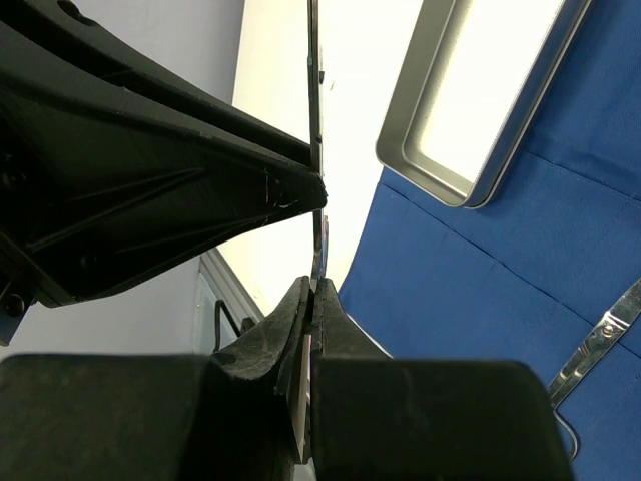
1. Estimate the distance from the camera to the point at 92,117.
89 millimetres
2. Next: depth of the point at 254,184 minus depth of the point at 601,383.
-94 millimetres
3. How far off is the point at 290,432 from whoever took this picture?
65 millimetres
